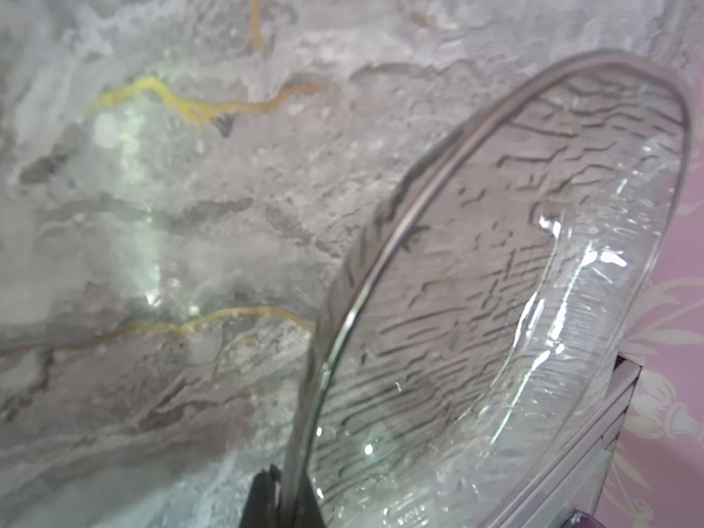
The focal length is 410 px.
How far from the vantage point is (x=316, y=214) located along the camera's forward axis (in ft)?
0.318

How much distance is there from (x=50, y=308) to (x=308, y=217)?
5.5 centimetres

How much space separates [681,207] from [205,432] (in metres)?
0.339

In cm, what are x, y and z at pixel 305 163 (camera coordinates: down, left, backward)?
(-2.1, 1.1, -9.0)

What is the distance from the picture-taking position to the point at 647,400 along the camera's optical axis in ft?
1.238

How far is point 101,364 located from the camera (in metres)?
0.073

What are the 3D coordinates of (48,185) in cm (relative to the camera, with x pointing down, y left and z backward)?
(-1.2, 4.9, -5.8)

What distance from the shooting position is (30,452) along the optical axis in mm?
68

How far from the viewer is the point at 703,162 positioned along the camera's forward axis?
297mm

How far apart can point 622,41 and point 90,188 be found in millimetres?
189

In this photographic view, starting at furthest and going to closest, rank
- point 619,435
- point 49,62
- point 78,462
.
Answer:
point 619,435, point 78,462, point 49,62

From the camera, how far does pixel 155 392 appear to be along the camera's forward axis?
0.082 meters

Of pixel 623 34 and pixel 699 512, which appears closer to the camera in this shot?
pixel 623 34

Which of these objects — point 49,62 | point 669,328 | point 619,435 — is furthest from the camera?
point 619,435

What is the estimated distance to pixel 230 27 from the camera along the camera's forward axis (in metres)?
0.070

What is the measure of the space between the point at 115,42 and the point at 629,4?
0.584ft

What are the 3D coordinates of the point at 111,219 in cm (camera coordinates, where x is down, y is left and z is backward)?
(-0.7, 4.3, -6.6)

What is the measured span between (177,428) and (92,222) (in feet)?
0.161

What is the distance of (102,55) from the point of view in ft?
0.191

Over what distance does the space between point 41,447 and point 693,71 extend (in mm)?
297

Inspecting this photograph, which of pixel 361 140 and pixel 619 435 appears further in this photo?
pixel 619 435

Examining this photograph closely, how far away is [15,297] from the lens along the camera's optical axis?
0.059 metres
